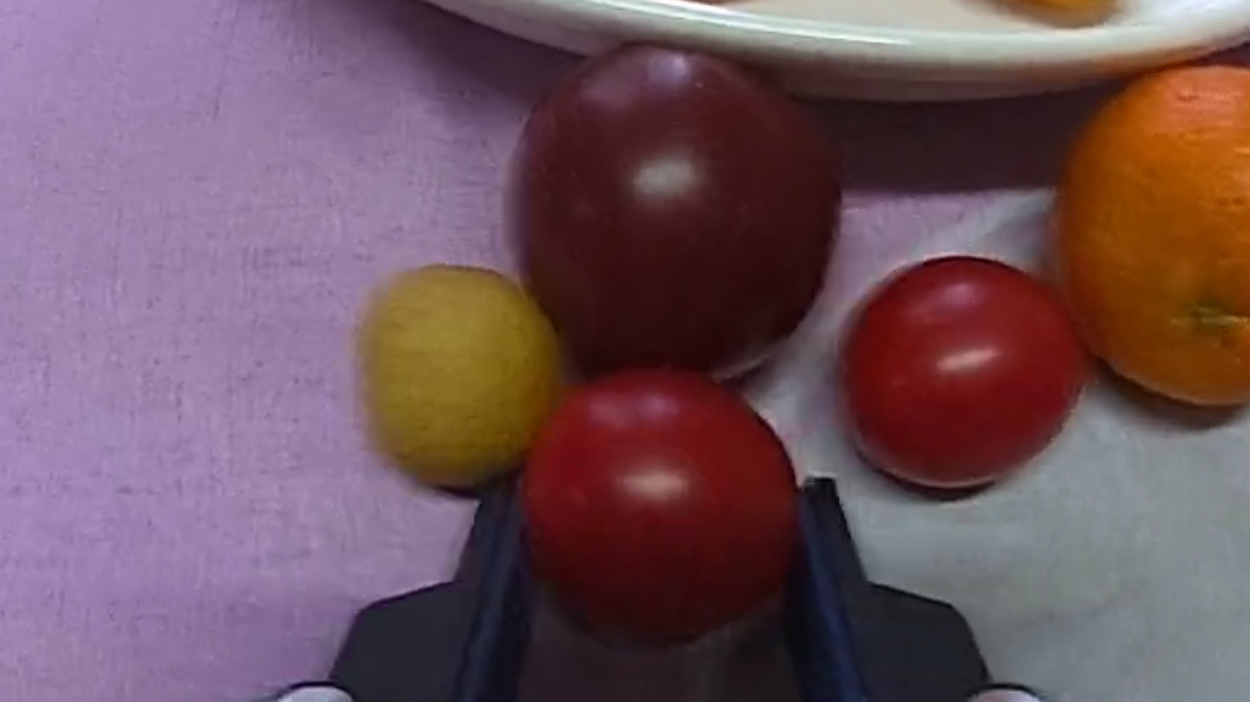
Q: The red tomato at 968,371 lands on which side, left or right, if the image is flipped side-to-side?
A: Left
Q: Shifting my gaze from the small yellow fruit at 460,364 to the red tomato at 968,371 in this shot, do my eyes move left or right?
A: Right
